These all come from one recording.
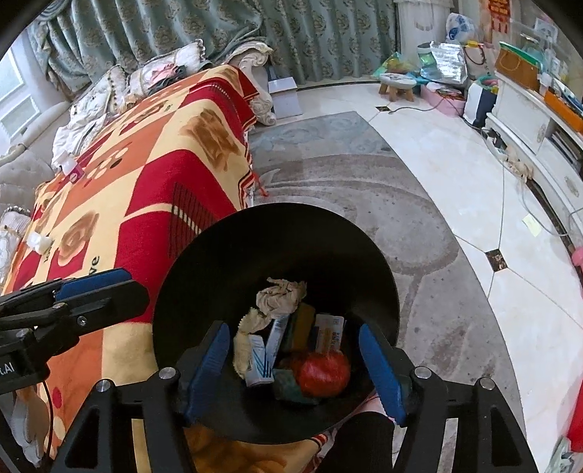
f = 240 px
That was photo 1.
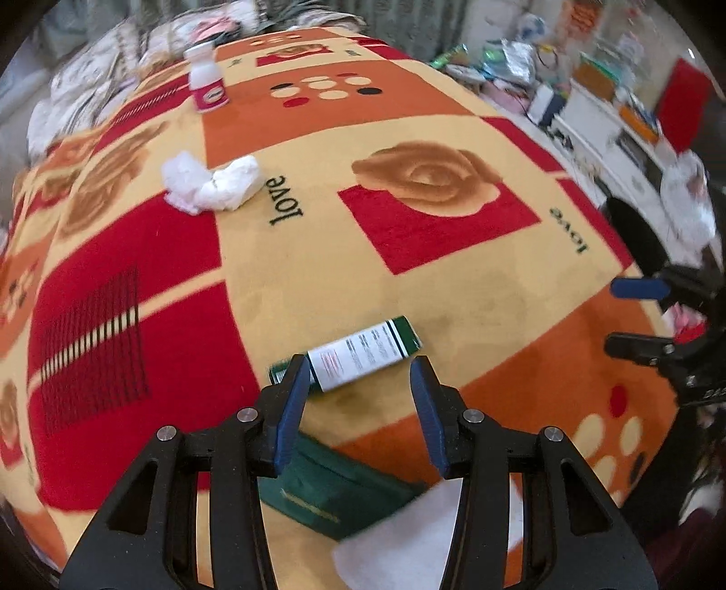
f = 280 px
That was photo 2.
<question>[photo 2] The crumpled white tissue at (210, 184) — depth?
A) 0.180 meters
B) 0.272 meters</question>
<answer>A)</answer>
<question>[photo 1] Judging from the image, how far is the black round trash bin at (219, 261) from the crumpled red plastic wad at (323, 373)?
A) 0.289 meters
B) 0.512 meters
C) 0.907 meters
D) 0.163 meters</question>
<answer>D)</answer>
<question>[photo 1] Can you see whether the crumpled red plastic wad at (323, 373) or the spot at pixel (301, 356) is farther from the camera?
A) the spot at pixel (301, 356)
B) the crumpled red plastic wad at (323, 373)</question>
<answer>A)</answer>
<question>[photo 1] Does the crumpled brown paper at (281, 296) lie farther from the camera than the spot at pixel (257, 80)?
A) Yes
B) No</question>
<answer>B)</answer>
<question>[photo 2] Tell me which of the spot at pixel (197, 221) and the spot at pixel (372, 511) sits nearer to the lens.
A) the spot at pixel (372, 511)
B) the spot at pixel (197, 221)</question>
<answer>A)</answer>
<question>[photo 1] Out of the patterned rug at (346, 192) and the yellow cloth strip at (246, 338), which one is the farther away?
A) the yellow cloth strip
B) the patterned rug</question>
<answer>B)</answer>
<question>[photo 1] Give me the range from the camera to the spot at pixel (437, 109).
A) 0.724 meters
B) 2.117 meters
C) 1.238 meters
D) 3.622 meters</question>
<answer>C)</answer>
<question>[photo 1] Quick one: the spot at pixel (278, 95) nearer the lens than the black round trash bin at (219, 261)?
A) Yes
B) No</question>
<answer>B)</answer>
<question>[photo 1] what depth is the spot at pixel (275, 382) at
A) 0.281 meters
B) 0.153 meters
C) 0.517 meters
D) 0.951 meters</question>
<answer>A)</answer>
